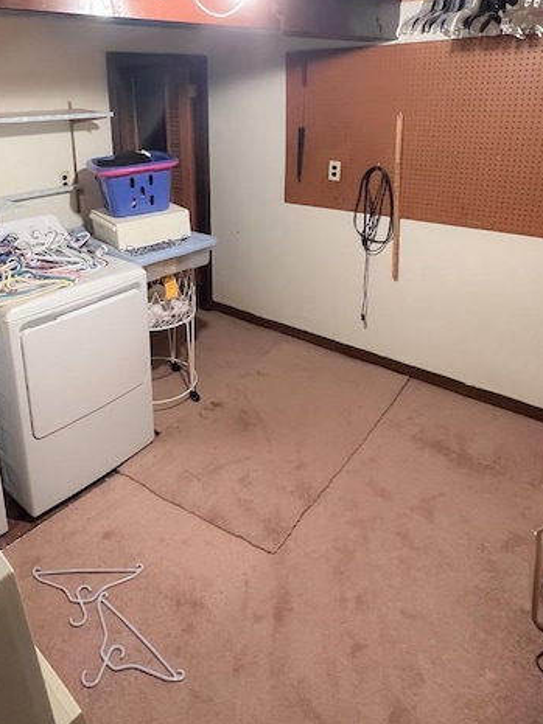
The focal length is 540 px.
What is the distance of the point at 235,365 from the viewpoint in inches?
140

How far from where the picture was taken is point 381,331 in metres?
3.50

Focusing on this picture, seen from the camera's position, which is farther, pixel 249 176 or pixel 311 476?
pixel 249 176

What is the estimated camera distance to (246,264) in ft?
12.8

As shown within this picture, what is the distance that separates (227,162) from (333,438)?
1993 mm

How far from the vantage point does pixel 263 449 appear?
2889 millimetres

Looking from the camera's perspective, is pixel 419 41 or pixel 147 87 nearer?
pixel 419 41

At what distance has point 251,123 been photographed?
3388 millimetres

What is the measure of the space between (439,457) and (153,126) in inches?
107

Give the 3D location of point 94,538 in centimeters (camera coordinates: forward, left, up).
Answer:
(233, 75, -70)

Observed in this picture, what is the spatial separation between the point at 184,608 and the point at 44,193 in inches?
80.0

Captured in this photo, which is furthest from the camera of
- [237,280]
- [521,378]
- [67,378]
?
[237,280]

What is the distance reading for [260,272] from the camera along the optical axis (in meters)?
3.85

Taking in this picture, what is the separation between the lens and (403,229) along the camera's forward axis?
3.14 meters

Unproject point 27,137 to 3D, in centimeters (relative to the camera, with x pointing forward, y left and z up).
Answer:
(249, 128, 118)

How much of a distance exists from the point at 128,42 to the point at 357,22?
1371 mm

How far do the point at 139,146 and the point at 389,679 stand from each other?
3.14 m

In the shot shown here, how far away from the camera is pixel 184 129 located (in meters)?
3.49

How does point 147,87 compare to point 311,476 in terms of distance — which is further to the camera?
point 147,87

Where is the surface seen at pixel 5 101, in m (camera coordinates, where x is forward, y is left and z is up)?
(2.32, 1.33, 1.30)

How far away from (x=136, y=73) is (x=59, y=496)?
2588 mm

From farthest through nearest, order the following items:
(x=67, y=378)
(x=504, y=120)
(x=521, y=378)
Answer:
1. (x=521, y=378)
2. (x=504, y=120)
3. (x=67, y=378)

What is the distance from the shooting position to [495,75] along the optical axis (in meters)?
2.57
